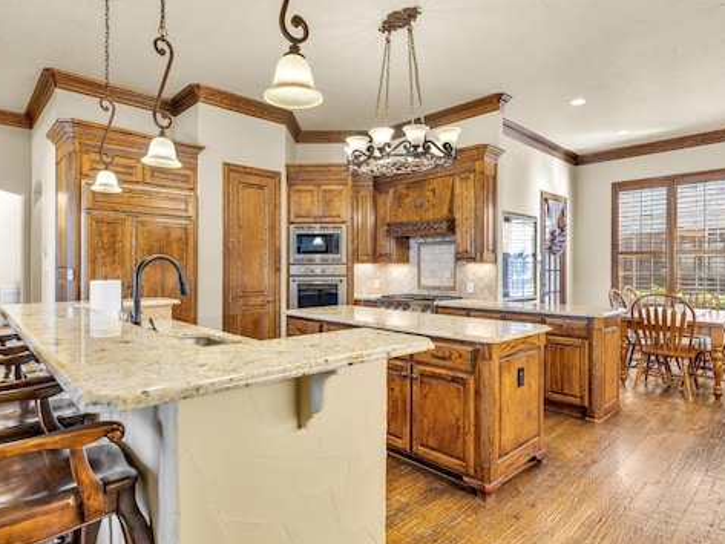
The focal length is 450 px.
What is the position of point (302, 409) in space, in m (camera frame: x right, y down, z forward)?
(-0.19, 0.43, 1.42)

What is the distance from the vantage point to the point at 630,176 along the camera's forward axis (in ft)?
22.9

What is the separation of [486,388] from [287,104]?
177cm

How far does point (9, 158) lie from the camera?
5409 millimetres

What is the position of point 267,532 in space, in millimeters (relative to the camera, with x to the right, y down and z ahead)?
(-286, 782, 1355)

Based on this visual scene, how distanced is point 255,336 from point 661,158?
247 inches

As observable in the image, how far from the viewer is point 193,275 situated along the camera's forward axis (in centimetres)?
466

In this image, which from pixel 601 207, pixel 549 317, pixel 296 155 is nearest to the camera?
pixel 549 317

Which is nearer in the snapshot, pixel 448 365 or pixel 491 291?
pixel 448 365

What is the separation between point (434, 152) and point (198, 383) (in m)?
2.97

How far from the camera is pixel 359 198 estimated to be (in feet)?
19.4

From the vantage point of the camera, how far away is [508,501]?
8.10 ft

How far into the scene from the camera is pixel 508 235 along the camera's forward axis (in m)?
5.53

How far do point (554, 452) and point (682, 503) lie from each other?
774mm

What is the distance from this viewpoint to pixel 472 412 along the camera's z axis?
8.27ft

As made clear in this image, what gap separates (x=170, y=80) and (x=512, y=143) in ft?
13.2

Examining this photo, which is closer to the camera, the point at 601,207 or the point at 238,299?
the point at 238,299

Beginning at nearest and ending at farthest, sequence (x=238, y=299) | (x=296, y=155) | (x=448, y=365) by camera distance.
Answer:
(x=448, y=365) → (x=238, y=299) → (x=296, y=155)

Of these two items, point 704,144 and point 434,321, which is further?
point 704,144

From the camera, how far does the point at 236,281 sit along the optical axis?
4997mm

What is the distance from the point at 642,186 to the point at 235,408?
7.40 meters

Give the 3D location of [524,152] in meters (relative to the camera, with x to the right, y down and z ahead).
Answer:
(2.13, -1.58, 6.04)

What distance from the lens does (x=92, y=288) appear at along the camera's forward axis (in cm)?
278
